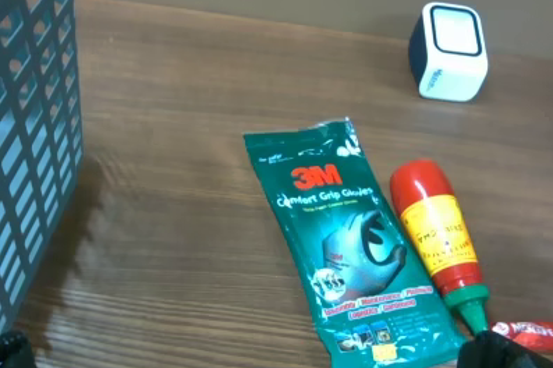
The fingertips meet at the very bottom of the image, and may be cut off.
How much farther forward along the tool axis is the green lid at column 465, row 300 than the fingertips? (in centimetres) Use a full sentence.
=> In the pointing direction, the distance still to close between the jaws and the green lid at column 465, row 300 is 25.6 cm.
How far away does the small red packet sit from the point where this was shot? (in centimetres) Use a full sentence.
=> The small red packet is at a depth of 41.8 cm.
Determine how far the end effector tips are from the teal pack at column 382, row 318. (in centimetres) Use a full sentence.
=> Right now, the teal pack is 33.1 cm from the gripper tips.
What side-to-side motion aligns the claw with the green lid at column 465, row 300? (in centimetres) Use a full sentence.
=> Relative to the jaws, the side-to-side position of the green lid at column 465, row 300 is 19.2 cm to the right.
